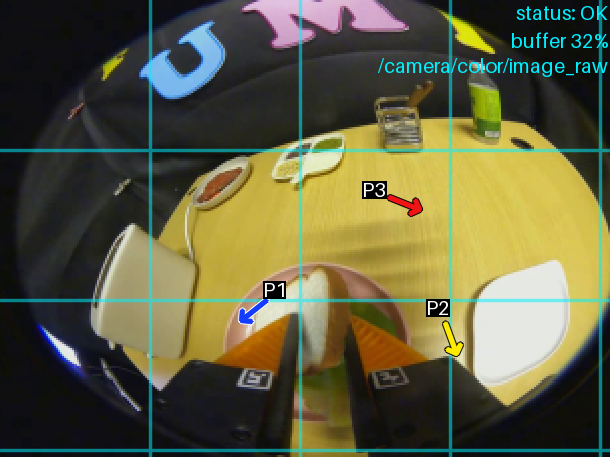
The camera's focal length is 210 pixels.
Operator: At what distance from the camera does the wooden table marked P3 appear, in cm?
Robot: Approximately 24.7 cm
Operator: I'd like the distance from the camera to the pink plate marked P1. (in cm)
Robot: Approximately 20.8 cm
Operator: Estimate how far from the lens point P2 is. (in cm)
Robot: Approximately 11.6 cm
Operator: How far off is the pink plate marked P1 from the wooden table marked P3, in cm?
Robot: Approximately 27.4 cm
